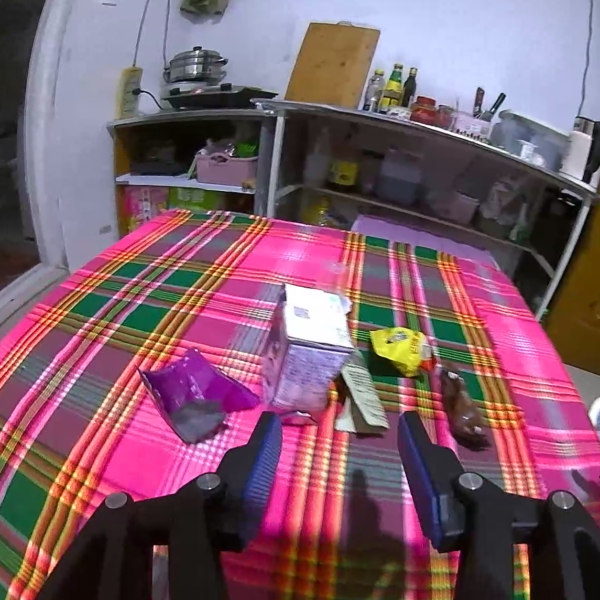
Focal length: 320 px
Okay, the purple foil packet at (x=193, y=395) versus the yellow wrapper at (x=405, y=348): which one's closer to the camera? the purple foil packet
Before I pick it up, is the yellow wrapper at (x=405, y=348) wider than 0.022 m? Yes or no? yes
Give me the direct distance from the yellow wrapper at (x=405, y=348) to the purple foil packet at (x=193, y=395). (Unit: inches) 6.1 in
